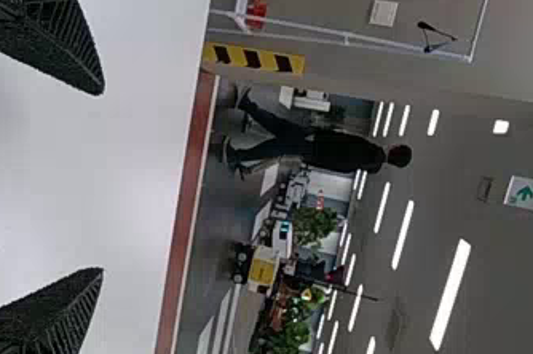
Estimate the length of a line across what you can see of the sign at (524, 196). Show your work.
Real size ~ 22.5 cm
Edges: (522, 208), (529, 179)
Size in the image = sqrt((529 - 522)**2 + (208 - 179)**2) = 30 px
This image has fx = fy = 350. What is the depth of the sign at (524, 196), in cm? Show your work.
Distance = focal length * real size / size in the image = 350 * 22.5 / 30 = 262.5 cm
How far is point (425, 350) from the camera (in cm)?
405.6
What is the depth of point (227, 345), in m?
6.34
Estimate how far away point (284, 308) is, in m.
11.66
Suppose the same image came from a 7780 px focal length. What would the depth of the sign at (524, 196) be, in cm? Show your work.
Distance = focal length * real size / size in the image = 7780 * 22.5 / 30 = 5835.0 cm
